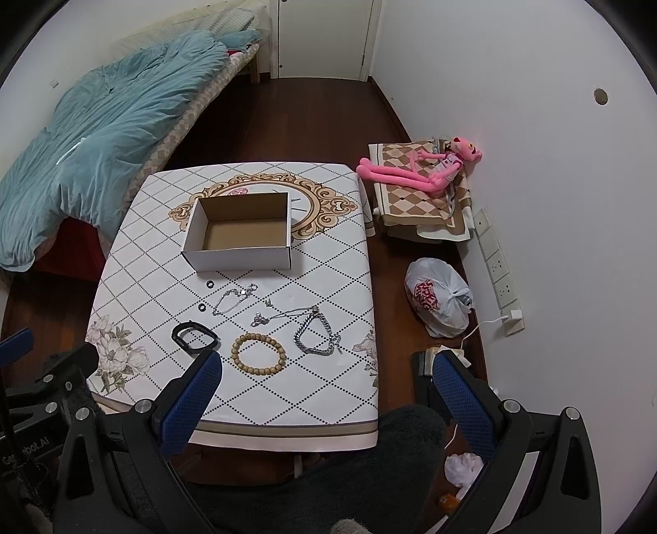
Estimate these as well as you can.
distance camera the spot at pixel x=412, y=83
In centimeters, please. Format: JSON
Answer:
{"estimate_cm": 114.5}
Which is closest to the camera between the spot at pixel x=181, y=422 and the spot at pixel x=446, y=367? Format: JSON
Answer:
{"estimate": "spot at pixel x=181, y=422"}
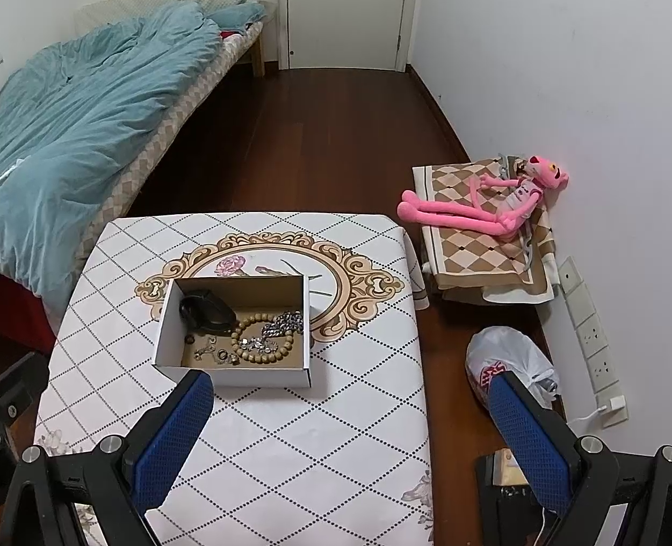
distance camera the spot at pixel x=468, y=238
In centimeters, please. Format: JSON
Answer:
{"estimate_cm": 84.7}
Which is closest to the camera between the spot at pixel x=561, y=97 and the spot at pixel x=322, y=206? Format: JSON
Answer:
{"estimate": "spot at pixel x=561, y=97"}
